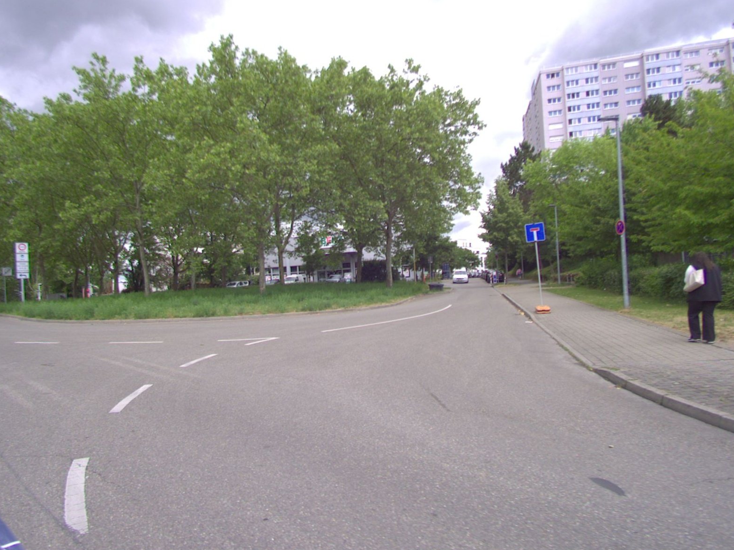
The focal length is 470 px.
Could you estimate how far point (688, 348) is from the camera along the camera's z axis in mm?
8560

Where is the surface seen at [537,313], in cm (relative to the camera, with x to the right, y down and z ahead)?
(567, 126, 1590)

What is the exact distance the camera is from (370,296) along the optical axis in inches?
1096

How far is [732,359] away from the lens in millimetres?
7478

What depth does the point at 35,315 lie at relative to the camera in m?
20.2

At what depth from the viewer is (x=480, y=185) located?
33.5m

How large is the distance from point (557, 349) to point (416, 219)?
89.1ft

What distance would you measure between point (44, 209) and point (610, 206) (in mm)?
33083

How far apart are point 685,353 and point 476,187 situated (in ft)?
81.4

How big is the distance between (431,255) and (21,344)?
4650cm

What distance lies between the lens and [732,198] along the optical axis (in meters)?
14.0

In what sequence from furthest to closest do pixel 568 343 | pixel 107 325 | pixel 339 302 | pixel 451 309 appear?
pixel 339 302
pixel 451 309
pixel 107 325
pixel 568 343

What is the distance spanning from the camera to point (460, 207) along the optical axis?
31.0 meters

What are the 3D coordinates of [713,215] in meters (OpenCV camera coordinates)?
(11.06, -1.85, 15.54)

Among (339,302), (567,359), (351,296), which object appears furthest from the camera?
(351,296)

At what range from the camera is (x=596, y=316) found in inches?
580

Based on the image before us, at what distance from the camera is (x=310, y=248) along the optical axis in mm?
48238

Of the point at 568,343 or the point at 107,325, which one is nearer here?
the point at 568,343

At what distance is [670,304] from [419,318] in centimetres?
848

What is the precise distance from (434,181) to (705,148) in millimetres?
16151

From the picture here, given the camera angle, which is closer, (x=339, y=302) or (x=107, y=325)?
(x=107, y=325)

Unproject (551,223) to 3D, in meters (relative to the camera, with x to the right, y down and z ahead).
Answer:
(16.53, -4.46, 42.88)

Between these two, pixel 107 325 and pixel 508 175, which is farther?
pixel 508 175
